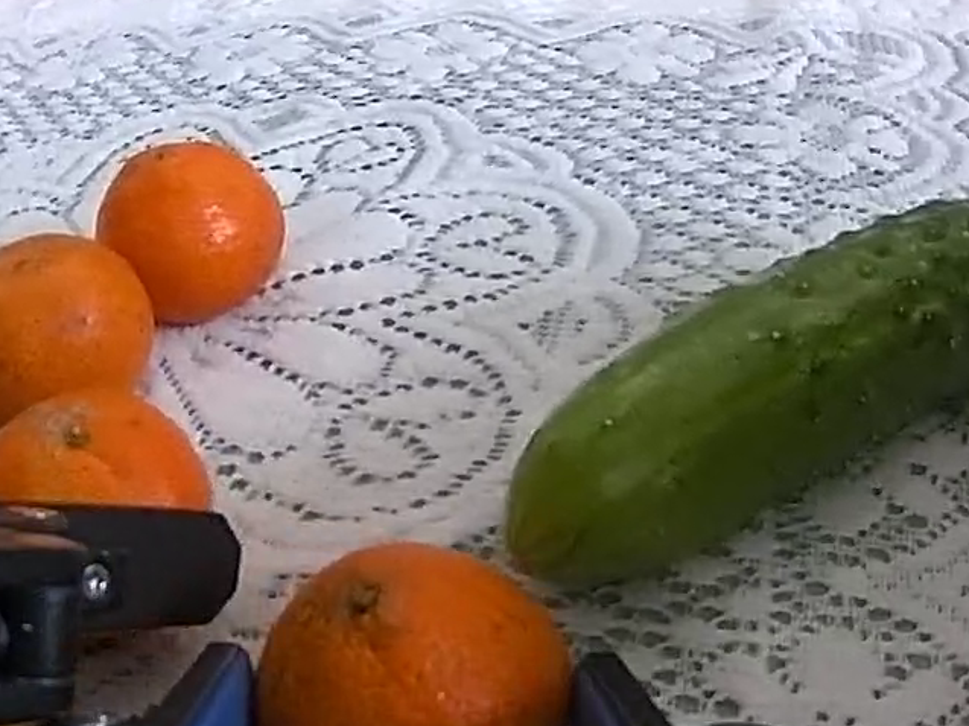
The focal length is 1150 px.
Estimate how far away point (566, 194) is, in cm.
30.7
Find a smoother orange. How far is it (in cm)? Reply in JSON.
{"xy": [47, 312], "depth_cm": 22.6}
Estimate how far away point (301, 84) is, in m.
0.390
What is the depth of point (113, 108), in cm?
39.9
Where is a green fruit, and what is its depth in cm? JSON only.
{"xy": [791, 375], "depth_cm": 18.5}
